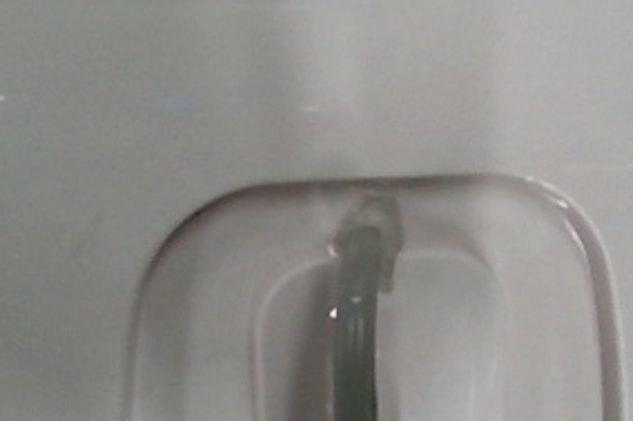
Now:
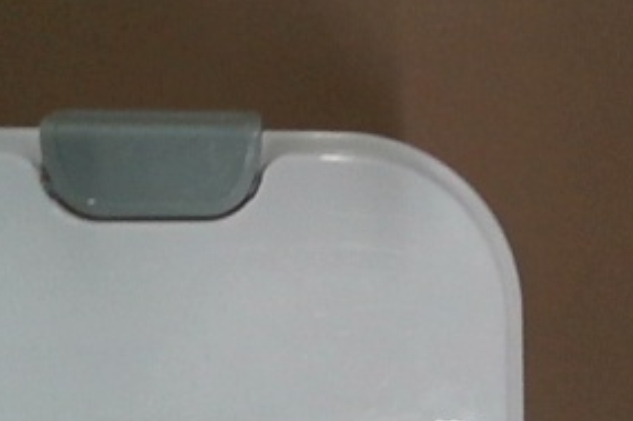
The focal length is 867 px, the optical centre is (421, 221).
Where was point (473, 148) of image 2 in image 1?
out of view
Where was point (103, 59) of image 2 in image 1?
out of view
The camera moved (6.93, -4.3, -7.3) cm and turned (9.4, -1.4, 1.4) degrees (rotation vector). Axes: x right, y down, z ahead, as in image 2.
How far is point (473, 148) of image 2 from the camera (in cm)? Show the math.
Same point in image 1: out of view, so can't triangulate
Depth ≈ 43.8 cm
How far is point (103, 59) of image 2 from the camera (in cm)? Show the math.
Same point in image 1: out of view, so can't triangulate
Depth ≈ 40.9 cm
